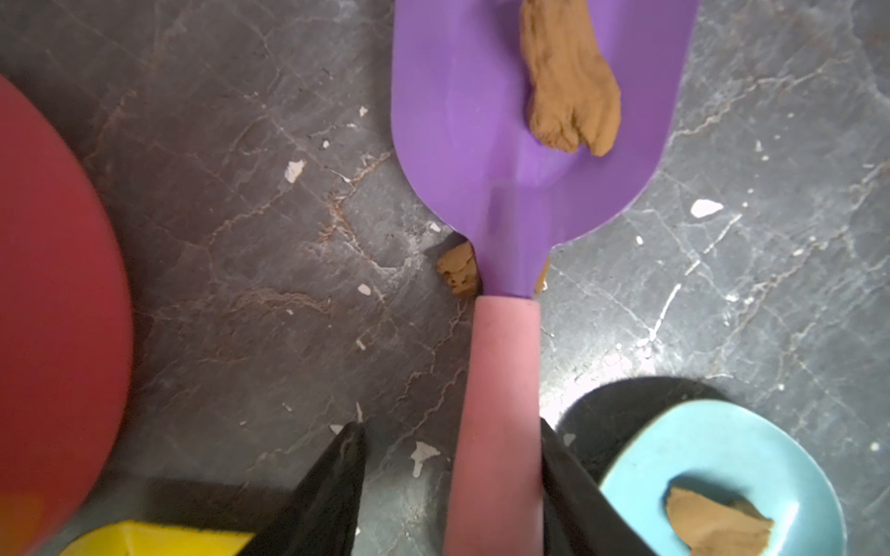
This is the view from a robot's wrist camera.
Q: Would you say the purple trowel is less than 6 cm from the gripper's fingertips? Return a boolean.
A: false
